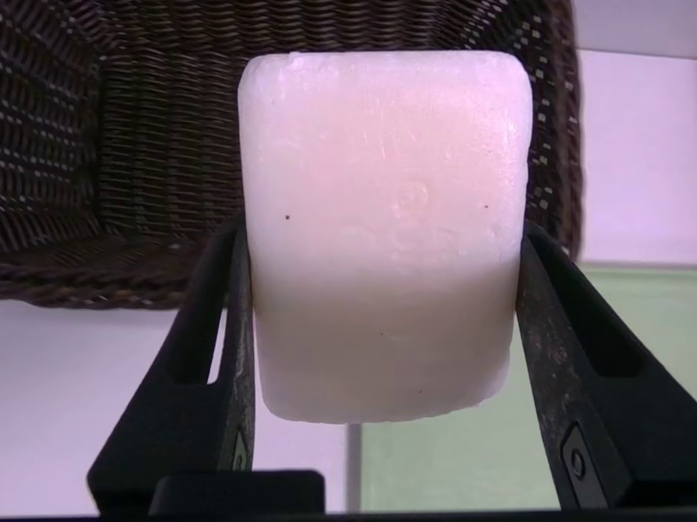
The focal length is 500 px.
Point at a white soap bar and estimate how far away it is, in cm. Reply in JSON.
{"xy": [388, 132], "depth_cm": 10.7}
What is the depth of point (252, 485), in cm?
6.4
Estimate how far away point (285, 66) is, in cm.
10.6
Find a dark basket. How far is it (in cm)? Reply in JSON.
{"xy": [87, 56], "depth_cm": 30.9}
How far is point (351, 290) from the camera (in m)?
0.115
